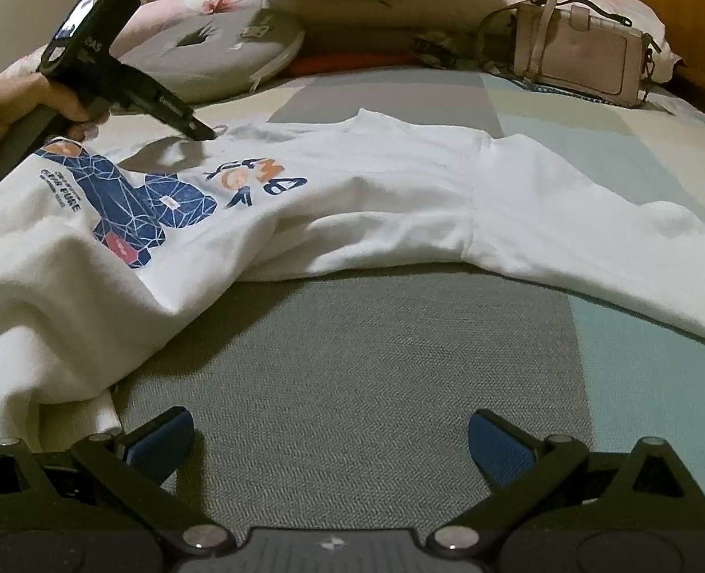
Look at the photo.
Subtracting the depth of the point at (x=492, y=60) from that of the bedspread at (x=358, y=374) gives -0.458 m.
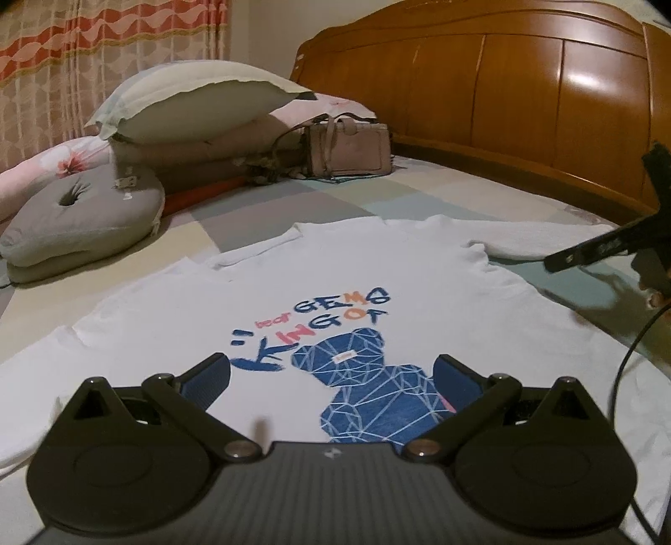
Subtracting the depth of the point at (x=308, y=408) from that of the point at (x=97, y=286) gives 0.128 m.
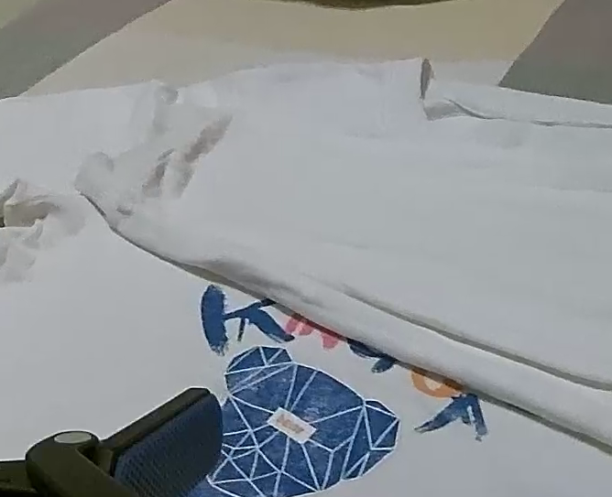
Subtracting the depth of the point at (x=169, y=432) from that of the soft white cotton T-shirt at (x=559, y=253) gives 0.115 m.
